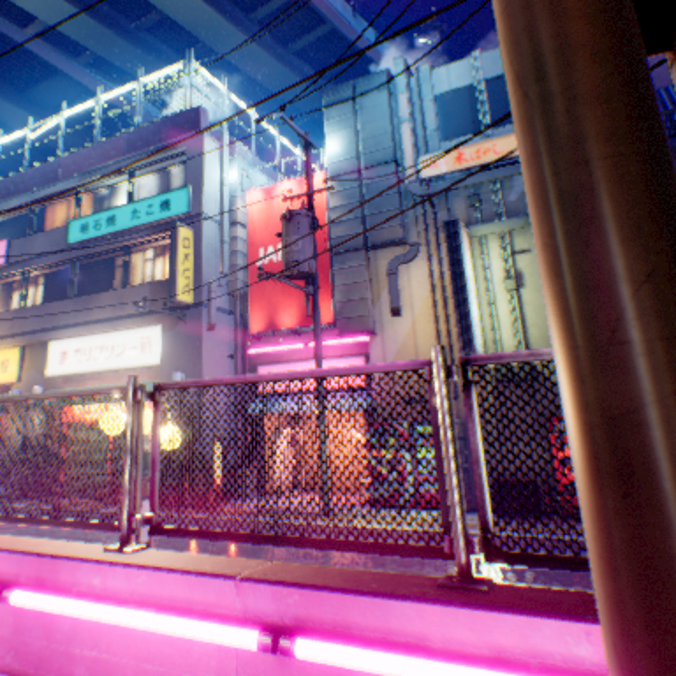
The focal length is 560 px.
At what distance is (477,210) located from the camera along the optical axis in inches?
622

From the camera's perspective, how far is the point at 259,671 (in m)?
3.47

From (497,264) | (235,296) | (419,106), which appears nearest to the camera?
(497,264)

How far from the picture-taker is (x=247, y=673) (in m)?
3.50

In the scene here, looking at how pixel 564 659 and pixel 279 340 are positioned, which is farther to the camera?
pixel 279 340

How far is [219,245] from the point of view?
59.7 feet

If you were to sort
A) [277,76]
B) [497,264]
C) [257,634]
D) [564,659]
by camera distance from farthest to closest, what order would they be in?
1. [277,76]
2. [497,264]
3. [257,634]
4. [564,659]

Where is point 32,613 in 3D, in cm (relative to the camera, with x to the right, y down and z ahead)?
(-228, 201, 423)

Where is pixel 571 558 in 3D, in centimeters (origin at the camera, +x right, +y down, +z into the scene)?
(120, 113, 339)

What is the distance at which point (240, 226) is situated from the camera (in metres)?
18.7

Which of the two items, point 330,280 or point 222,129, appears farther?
point 222,129

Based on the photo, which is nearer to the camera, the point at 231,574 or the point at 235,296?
the point at 231,574

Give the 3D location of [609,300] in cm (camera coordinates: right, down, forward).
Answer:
(36, -6, 81)

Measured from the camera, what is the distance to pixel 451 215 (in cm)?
1619

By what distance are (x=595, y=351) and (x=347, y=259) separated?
1616 cm

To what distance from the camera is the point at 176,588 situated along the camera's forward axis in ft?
12.3

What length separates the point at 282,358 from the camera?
18412 mm

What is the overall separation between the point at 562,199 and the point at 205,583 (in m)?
3.50

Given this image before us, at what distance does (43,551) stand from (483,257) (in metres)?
13.5

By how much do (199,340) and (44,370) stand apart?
289 inches

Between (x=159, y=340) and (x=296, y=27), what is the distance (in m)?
22.9

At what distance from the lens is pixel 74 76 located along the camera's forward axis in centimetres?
3484

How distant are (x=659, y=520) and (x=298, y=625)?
3042 mm
